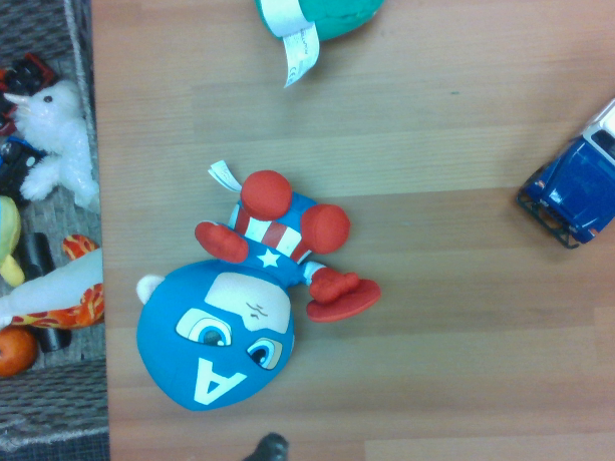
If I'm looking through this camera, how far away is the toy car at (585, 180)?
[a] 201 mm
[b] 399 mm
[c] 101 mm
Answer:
[b]
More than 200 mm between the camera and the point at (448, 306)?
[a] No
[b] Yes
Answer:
[b]
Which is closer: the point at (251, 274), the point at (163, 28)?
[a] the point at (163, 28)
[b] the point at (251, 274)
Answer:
[b]
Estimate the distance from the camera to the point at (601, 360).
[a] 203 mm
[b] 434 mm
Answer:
[b]
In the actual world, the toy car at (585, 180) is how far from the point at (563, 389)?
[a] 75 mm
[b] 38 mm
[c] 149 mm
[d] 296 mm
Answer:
[c]
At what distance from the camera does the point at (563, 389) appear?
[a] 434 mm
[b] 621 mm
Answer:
[a]
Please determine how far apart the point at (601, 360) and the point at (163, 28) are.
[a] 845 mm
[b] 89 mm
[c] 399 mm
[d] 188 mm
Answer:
[c]
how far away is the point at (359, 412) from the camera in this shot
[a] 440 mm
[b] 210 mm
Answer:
[a]
